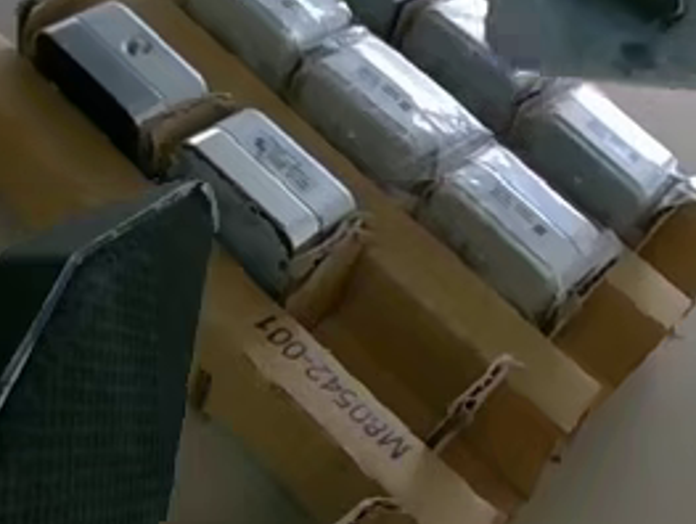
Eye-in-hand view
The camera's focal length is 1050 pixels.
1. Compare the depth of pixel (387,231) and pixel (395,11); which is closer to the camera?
Pixel (387,231), it seems.
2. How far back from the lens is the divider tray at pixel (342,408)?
Estimated at 9.3 inches.
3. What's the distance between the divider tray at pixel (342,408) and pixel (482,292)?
It's about 1.9 inches.
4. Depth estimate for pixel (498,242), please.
It's roughly 10.3 inches from the lens.
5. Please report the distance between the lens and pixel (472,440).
Its depth is about 10.2 inches.
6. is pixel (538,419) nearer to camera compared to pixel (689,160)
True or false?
true
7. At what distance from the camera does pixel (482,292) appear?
10.2 inches, roughly.
